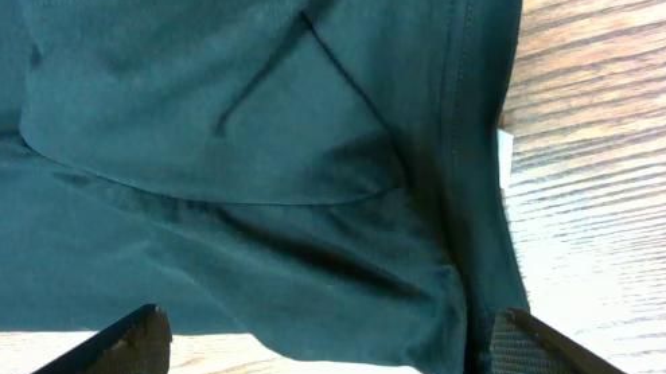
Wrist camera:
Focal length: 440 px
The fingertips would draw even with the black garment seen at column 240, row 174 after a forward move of 12.1 centimeters.
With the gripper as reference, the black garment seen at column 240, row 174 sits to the left.
